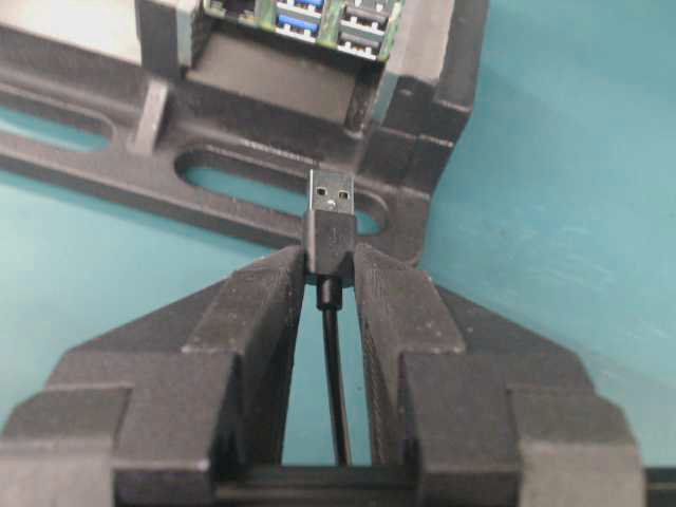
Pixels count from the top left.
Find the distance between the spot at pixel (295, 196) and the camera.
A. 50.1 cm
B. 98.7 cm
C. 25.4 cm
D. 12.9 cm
C
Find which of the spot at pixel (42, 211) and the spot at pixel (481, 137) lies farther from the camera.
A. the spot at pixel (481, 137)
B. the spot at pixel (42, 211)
A
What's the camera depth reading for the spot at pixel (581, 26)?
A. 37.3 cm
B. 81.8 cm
A
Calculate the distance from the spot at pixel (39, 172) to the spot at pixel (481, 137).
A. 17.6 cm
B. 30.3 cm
A
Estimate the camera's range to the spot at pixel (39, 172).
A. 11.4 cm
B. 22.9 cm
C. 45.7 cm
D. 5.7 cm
B
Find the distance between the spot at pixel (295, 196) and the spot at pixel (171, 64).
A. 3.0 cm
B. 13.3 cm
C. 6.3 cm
C
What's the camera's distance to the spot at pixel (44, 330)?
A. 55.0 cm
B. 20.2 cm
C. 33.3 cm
B
